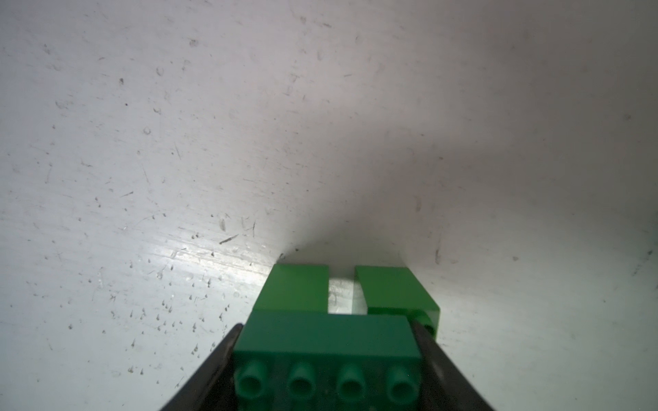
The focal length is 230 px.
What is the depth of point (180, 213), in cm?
12.6
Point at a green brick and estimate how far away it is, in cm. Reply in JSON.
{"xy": [314, 361], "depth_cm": 7.3}
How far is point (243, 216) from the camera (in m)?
0.128
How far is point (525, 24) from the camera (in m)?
0.116
